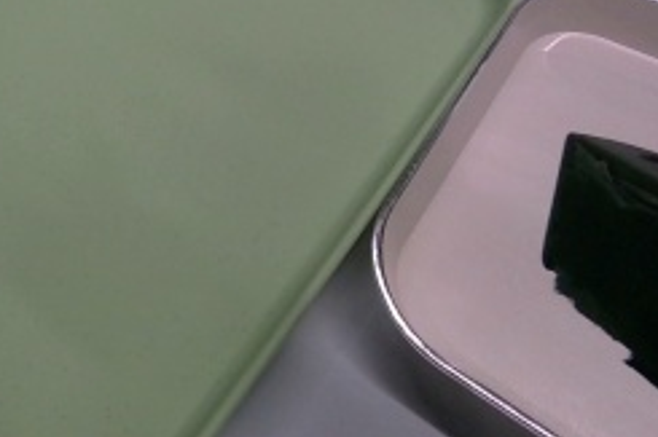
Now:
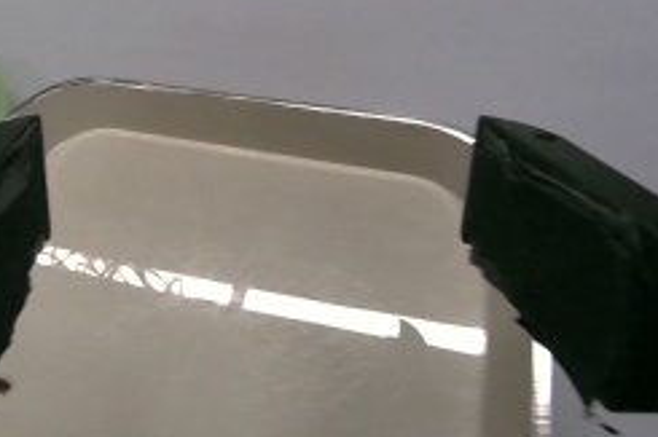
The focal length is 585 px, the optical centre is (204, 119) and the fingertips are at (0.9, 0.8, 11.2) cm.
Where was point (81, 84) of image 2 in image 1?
out of view
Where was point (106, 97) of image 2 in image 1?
[604, 0]
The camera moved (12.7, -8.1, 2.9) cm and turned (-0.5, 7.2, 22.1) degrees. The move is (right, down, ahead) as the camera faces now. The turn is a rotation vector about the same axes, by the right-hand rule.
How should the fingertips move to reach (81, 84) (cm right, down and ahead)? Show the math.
In image 1: out of view, so can't triangulate
Depth by eye ≈ 18.2 cm
Right of the camera = (x − centre x) × depth ÷ focal length = (81 − 204) × 18.2 ÷ 585 = -3.8 cm
Down from the camera = (y − centre y) × depth ÷ focal length = (84 − 119) × 18.2 ÷ 585 = -1.1 cm
From the fingertips = (right, down, depth) − fingertips = (-3.8, -1.1, 18.2) − (0.9, 0.8, 11.2) = (-4.7, -1.9, 7.0) cm
If I closed now, would that point be between the fingertips? no
